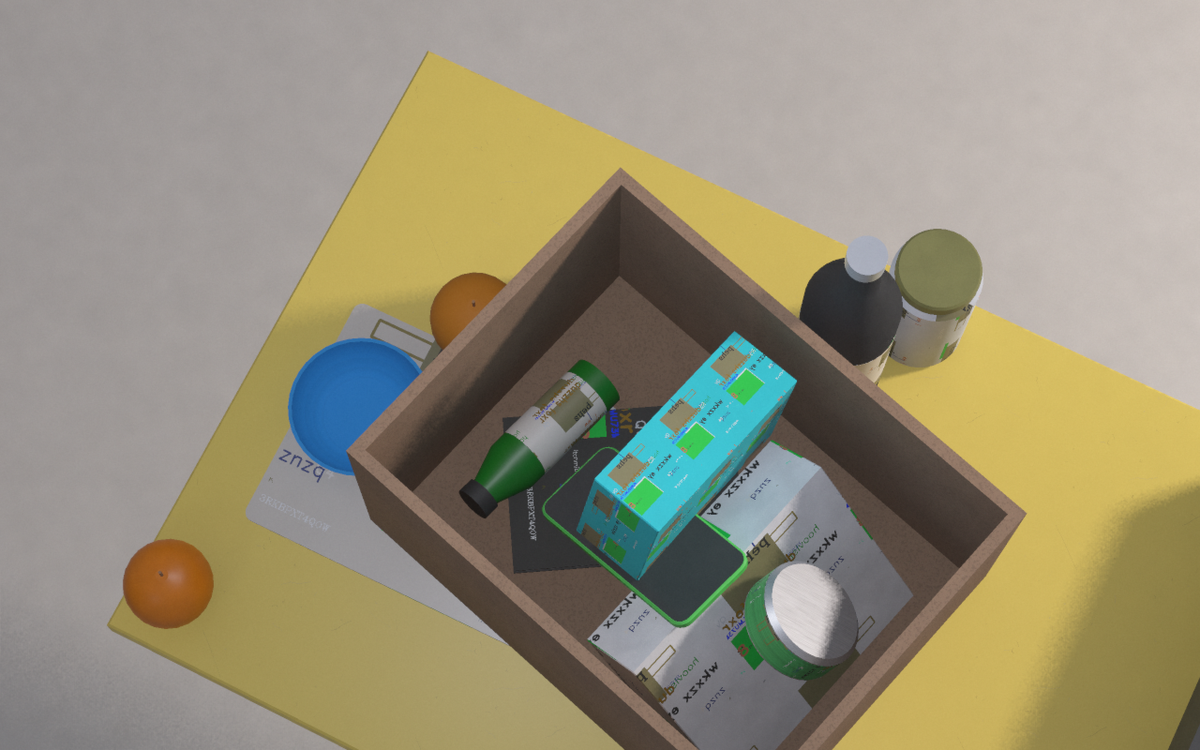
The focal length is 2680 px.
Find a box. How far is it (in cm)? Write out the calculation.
Position in the image: (684, 455)
Edge pixels: (598, 549), (771, 360)
Apparent size = sqrt((771 - 598)^2 + (549 - 360)^2) = 256 px
True size ≈ 19.0 cm
Depth = focal length * true size / apparent size = 2680 * 19.0 / 256 = 198.9 cm
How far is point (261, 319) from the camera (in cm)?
289.8
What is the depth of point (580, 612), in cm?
215.3
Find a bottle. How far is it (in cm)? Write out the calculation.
Position in the image: (541, 437)
Edge pixels: (470, 507), (603, 374)
Apparent size = sqrt((603 - 470)^2 + (507 - 374)^2) = 188 px
True size ≈ 14.9 cm
Depth = focal length * true size / apparent size = 2680 * 14.9 / 188 = 212.4 cm
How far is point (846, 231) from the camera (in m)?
2.926
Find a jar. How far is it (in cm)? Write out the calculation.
Position in the image: (934, 295)
Edge pixels: (902, 298), (978, 298)
Apparent size = 978 - 902 = 76 px
True size ≈ 5.9 cm
Depth = focal length * true size / apparent size = 2680 * 5.9 / 76 = 208.1 cm
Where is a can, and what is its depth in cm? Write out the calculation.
Position in the image: (801, 621)
Edge pixels: (768, 574), (833, 668)
Apparent size = sqrt((833 - 768)^2 + (668 - 574)^2) = 114 px
True size ≈ 8.4 cm
Depth = focal length * true size / apparent size = 2680 * 8.4 / 114 = 197.5 cm
